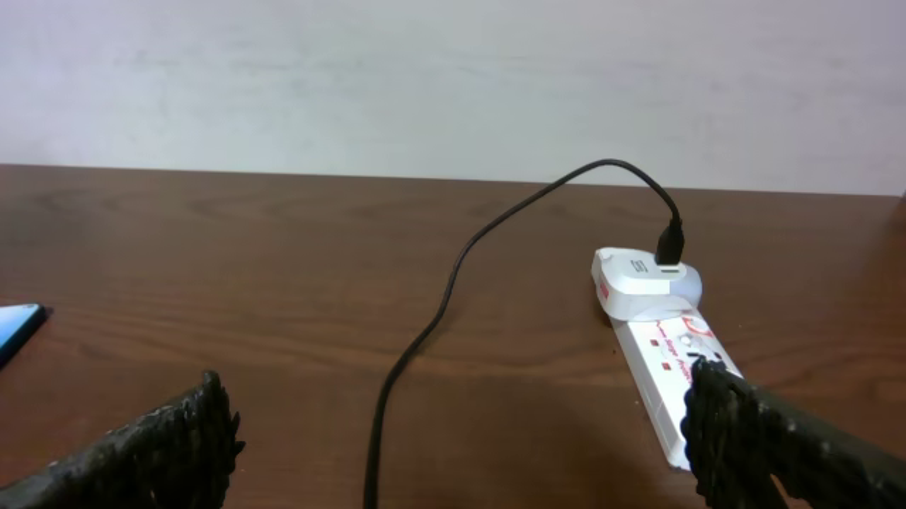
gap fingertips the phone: 42 cm.
